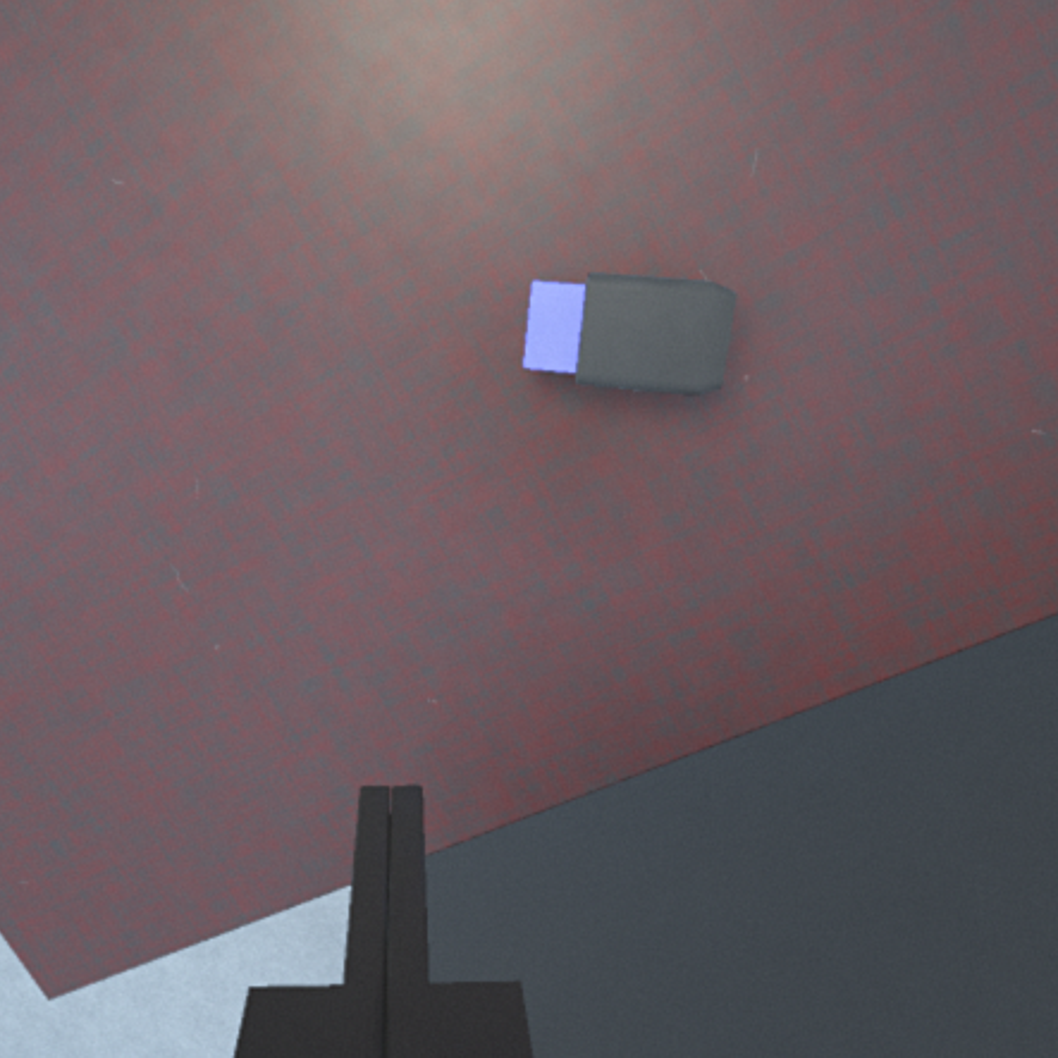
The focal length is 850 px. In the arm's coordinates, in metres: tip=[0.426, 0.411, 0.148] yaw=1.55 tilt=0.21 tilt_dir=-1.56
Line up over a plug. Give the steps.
Plug: pixel (634, 333)
Spot straight below the gripper: (484, 554)
Offset right in the picture ≈ 0.041 m
Offset up in the picture ≈ 0.071 m
Picture right, in the arm's axes = (cos(yaw), sin(yaw)) = (cos(1.55), sin(1.55)) = (0.021, 1.000)
Picture up, in the arm's axes = (-sin(yaw), cos(yaw)) = (-1.000, 0.021)
Move = offset right × picture right + offset up × picture up = 0.041 × (0.021, 1.000) + 0.071 × (-1.000, 0.021) = (-0.070, 0.042) m
New position = tip + move = (0.426, 0.411) + (-0.070, 0.042) = (0.356, 0.453) m
Length of the move = √((-0.070)² + 0.042²) = 0.082 m
Lined up before the move (within 0.02 m)? 0.082 ≥ 0.02, so no
